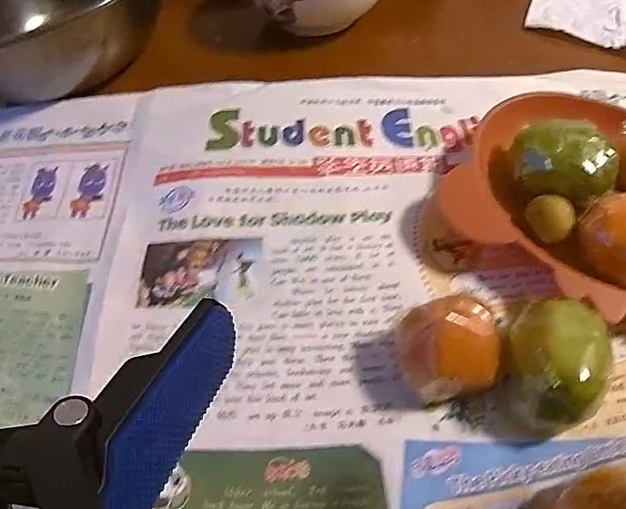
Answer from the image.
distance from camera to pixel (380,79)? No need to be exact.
30 cm

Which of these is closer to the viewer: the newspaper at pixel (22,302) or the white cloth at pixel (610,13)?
the newspaper

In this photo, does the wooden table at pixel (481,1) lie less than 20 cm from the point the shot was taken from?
no

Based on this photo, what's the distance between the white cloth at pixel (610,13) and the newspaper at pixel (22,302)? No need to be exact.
49 cm

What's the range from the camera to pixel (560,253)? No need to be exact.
22 cm

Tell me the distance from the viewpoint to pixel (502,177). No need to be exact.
25 cm

